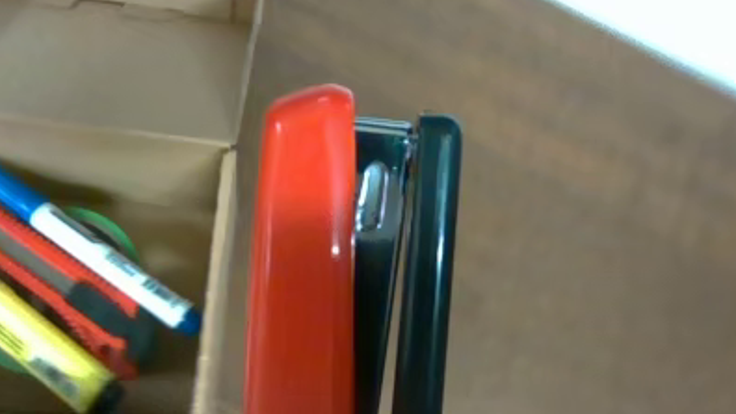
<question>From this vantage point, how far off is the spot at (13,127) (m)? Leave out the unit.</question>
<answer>0.292</answer>
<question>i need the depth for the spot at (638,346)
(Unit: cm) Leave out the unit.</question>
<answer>41.7</answer>
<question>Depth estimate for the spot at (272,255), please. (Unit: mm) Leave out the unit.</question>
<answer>78</answer>
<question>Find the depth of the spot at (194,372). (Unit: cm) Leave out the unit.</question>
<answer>35.1</answer>
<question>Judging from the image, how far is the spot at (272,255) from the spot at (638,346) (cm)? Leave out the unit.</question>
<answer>40.3</answer>
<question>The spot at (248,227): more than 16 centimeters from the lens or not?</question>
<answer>yes</answer>
